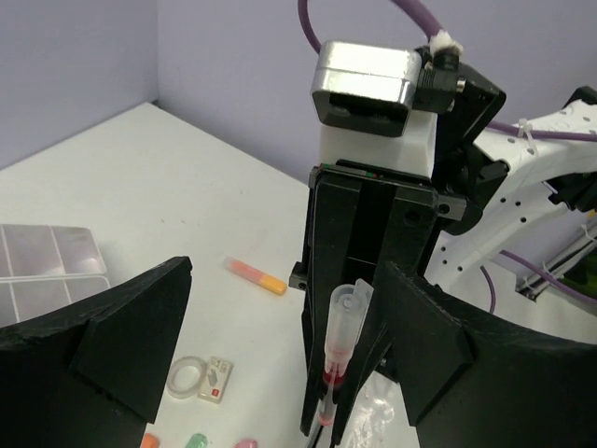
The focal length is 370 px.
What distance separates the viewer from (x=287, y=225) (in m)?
0.755

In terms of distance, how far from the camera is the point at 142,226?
2.166ft

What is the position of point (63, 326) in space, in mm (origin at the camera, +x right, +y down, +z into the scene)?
(-51, 22, 79)

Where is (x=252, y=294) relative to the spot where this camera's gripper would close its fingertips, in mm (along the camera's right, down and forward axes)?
(-72, 97, 472)

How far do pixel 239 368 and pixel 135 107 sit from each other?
69.8cm

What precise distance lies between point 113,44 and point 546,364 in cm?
91.1

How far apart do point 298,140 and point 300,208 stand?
0.169 meters

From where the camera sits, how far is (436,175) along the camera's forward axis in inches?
11.06

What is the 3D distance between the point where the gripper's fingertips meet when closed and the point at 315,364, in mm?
57

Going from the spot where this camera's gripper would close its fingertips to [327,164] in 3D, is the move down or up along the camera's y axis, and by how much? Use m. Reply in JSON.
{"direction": "up", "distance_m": 0.048}

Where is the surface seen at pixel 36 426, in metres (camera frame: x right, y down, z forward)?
(-0.049, 0.037, 0.068)

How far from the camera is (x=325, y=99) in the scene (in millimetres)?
154

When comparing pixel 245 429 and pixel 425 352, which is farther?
pixel 245 429

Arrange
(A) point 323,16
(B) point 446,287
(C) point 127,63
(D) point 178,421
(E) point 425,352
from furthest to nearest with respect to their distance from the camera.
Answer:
1. (C) point 127,63
2. (A) point 323,16
3. (B) point 446,287
4. (D) point 178,421
5. (E) point 425,352

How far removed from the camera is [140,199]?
2.312ft

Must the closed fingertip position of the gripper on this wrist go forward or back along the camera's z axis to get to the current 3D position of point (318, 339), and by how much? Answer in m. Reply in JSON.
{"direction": "forward", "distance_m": 0.027}

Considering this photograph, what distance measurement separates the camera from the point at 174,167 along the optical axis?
0.790 metres

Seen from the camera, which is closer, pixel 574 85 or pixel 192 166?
pixel 574 85

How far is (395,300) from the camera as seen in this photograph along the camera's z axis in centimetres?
12.9

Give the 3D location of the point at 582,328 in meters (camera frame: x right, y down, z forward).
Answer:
(0.594, 0.210, 0.758)

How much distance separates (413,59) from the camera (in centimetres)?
14.2

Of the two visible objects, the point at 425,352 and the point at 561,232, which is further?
the point at 561,232

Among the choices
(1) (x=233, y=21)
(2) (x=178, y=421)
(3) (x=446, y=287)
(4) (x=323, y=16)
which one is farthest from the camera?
(1) (x=233, y=21)

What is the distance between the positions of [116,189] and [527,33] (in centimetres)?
75.1

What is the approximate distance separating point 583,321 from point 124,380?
0.953m

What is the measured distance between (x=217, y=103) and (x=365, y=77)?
81.6 centimetres

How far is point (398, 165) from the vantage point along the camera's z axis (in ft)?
0.591
